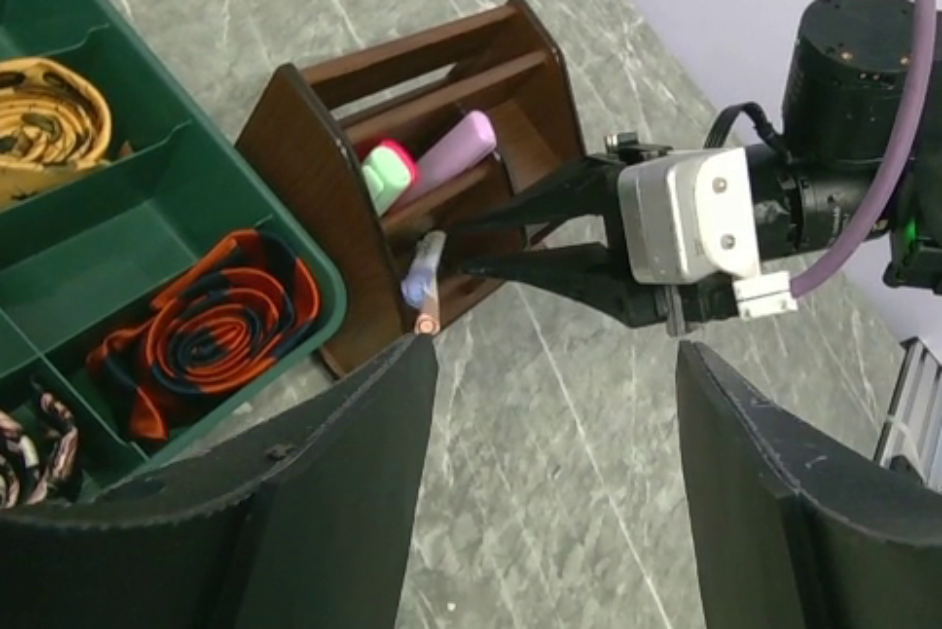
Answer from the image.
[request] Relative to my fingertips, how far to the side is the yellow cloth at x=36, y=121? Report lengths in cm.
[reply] left: 25.5 cm
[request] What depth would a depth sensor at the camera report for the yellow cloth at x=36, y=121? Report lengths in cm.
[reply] roughly 35.4 cm
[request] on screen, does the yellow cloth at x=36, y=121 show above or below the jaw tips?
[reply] above
